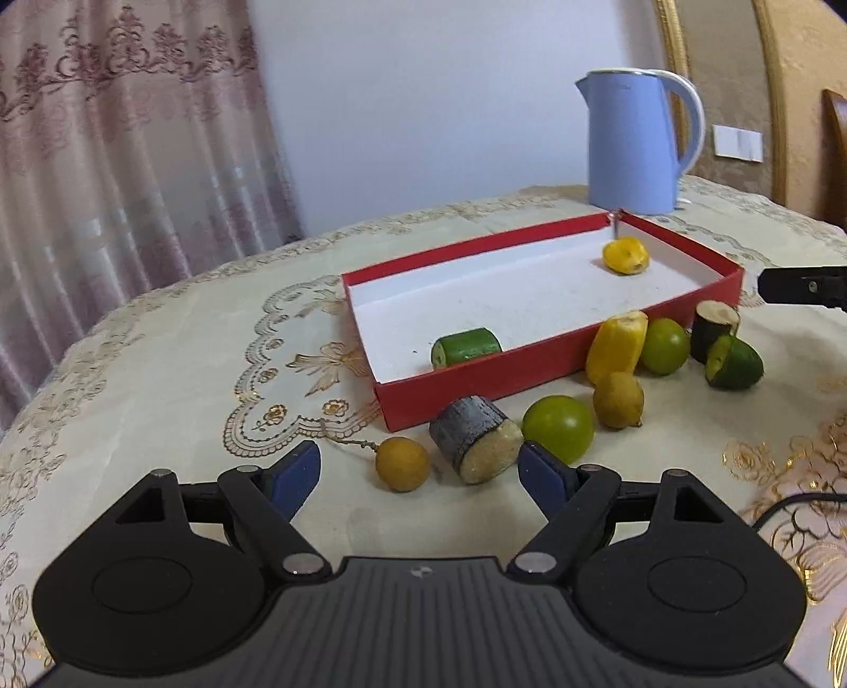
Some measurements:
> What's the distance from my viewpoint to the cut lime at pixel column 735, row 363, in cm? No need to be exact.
The cut lime at pixel column 735, row 363 sits about 18 cm away.
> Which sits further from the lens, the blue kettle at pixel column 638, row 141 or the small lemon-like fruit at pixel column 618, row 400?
The blue kettle is the farther one.
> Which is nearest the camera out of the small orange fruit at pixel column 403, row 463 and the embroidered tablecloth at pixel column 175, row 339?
It looks like the small orange fruit is nearer.
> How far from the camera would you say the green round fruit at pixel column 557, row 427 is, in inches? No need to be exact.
Maybe 7 in.
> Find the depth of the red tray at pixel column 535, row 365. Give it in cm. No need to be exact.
22 cm, roughly.
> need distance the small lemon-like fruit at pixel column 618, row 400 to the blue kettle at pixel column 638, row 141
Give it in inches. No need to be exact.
~19 in
